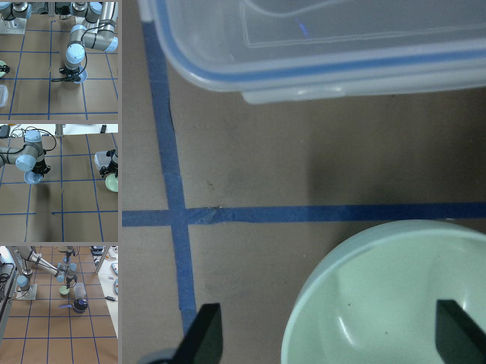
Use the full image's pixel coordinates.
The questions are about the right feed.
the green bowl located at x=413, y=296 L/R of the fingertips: right
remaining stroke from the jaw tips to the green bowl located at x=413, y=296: 55 millimeters
